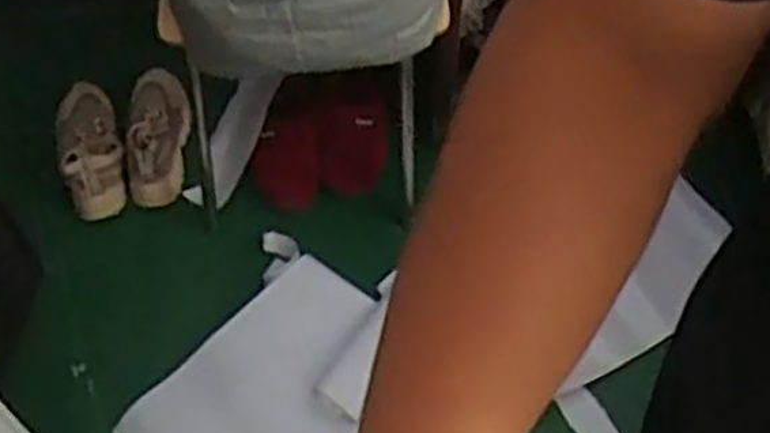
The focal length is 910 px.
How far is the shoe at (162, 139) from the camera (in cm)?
155.2
